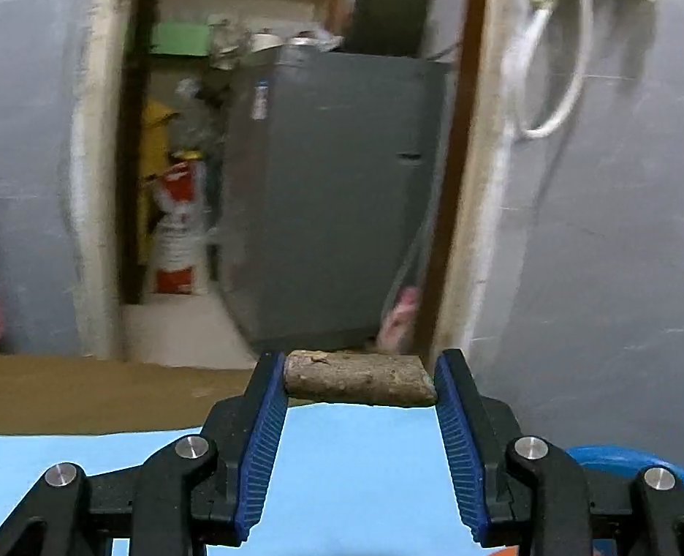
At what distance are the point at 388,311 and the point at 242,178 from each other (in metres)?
0.563

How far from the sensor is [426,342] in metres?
1.026

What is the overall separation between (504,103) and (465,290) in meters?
0.395

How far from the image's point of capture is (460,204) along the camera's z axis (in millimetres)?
890

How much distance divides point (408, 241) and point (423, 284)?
10.07 inches

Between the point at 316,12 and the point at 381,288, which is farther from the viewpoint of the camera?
the point at 316,12

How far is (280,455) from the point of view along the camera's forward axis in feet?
0.836

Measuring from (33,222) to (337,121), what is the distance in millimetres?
741

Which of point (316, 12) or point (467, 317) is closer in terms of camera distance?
point (467, 317)

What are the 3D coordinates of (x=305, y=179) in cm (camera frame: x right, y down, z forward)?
(-9.0, -24.1, 108.5)

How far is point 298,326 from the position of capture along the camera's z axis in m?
1.257

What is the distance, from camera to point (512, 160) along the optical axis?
2.713ft

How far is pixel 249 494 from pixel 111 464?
8.11 inches

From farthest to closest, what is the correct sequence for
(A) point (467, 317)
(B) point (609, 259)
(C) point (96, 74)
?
(A) point (467, 317)
(B) point (609, 259)
(C) point (96, 74)

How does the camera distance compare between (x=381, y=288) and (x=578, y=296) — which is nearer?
(x=578, y=296)

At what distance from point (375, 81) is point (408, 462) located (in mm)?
1012

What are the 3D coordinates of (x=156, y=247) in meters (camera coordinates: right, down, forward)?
(-0.668, -0.102, 1.519)

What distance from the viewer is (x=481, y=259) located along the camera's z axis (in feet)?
2.937

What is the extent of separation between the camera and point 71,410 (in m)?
0.253

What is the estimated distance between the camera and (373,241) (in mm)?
1224

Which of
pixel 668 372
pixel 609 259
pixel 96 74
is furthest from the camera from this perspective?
pixel 609 259

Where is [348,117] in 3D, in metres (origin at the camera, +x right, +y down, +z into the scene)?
(0.014, -0.397, 1.065)

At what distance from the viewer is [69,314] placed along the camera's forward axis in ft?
2.061
